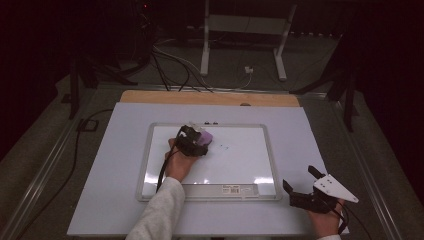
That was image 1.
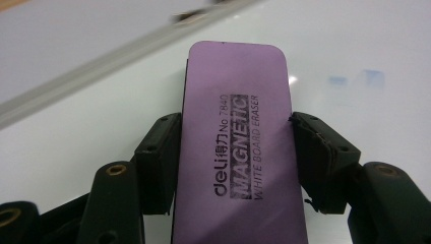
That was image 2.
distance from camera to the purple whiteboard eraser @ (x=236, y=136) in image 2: 8.6 cm.
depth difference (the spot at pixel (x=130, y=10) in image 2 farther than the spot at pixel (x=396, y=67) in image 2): 4.1 cm.
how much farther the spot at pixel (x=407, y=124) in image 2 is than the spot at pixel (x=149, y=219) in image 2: 2.0 cm.
